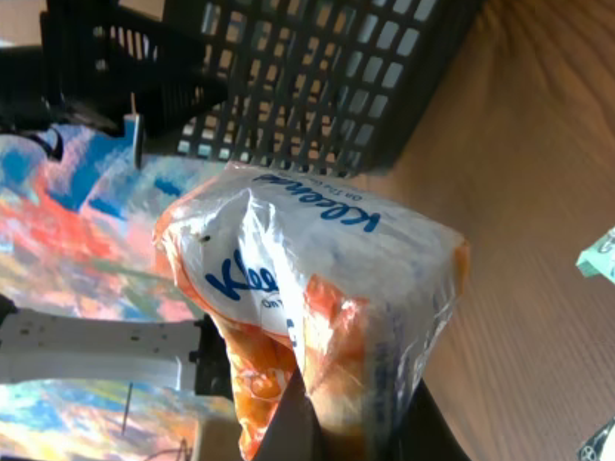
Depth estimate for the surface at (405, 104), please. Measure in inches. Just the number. 20
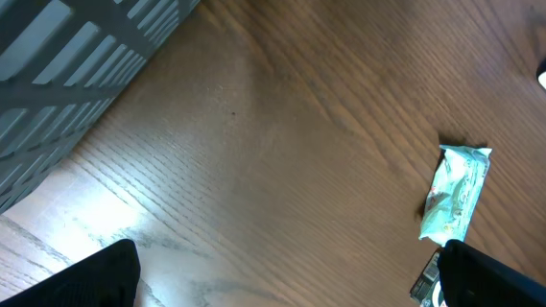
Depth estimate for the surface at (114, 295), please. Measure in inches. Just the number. 3
